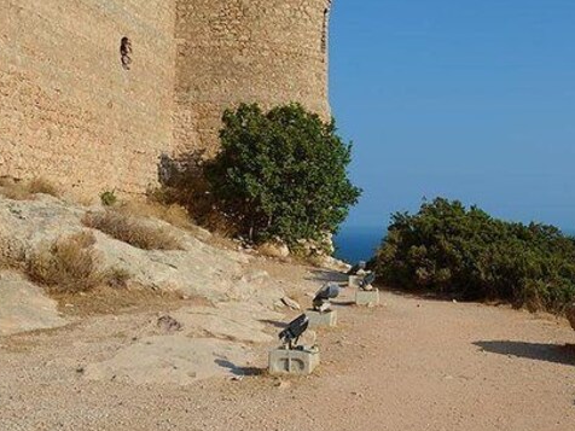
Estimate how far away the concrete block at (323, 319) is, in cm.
976.6
